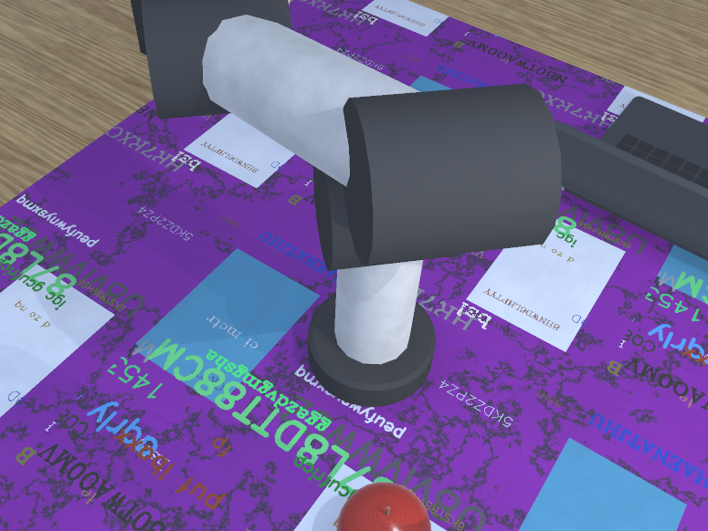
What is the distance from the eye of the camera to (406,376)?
0.659 metres

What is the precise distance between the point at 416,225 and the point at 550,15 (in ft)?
7.135

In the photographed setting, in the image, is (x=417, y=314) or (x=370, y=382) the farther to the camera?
(x=417, y=314)

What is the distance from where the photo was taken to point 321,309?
701 mm

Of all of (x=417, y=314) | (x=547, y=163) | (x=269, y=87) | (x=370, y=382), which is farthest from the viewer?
(x=417, y=314)

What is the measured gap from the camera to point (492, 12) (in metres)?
2.336

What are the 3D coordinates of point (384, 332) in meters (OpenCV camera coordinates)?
(0.025, 0.055, 0.629)

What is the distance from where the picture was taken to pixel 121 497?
61.4 cm

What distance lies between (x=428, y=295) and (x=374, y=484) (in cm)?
23.9

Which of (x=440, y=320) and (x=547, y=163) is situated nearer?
(x=547, y=163)

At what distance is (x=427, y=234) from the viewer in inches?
14.87

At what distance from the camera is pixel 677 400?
697mm

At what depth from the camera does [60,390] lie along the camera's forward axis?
674 mm

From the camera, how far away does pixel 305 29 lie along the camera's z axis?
1051mm

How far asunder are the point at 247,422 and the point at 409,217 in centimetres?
35.4

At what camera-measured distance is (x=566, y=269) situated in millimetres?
792

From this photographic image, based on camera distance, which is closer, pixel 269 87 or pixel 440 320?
pixel 269 87

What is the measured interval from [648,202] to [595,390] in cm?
18.8

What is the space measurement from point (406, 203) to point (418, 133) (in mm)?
34

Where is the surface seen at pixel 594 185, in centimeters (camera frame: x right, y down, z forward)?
(24.6, -8.2, 78.6)

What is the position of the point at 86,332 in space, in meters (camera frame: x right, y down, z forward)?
(-0.249, 0.062, 0.715)

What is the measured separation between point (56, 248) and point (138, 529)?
317 millimetres

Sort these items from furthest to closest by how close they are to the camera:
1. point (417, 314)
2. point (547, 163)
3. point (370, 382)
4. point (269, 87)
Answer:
point (417, 314), point (370, 382), point (269, 87), point (547, 163)
